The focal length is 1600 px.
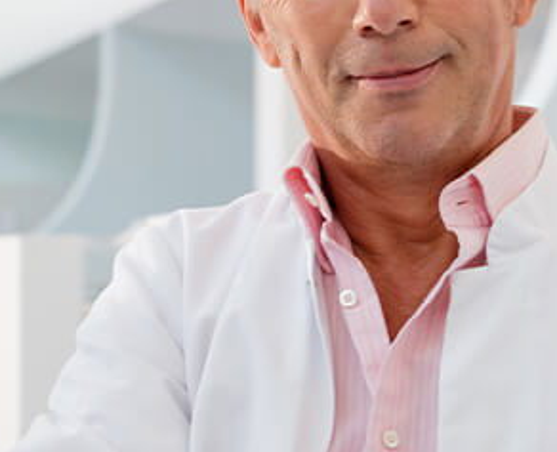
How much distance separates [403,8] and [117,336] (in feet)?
1.17

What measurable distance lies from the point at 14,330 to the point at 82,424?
126cm

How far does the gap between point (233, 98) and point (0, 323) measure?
2885 mm

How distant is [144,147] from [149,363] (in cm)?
404

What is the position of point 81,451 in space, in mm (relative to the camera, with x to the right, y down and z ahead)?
(-152, 174, 1250)

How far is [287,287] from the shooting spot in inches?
52.0

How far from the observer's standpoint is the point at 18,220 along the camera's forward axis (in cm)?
771

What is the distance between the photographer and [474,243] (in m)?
1.27

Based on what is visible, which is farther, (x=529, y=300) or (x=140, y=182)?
(x=140, y=182)

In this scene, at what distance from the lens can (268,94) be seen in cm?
354

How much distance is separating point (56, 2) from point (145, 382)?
4.51 m

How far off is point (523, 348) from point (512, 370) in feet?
0.07

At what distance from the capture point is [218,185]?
5.39 meters

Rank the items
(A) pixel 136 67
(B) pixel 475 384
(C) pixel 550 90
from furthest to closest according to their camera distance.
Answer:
(A) pixel 136 67
(C) pixel 550 90
(B) pixel 475 384

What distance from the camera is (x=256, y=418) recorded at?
49.6 inches

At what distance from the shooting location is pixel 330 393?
1252 millimetres

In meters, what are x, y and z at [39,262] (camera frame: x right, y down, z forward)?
(-0.37, 0.06, 2.49)

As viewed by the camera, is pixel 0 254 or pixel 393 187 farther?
pixel 0 254

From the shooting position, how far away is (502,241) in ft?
4.07

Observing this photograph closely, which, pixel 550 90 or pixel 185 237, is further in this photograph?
pixel 550 90

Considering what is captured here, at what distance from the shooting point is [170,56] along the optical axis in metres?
5.23

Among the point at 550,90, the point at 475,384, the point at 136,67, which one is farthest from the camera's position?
the point at 136,67

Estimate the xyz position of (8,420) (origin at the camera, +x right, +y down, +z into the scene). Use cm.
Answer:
(-42, 30, 252)
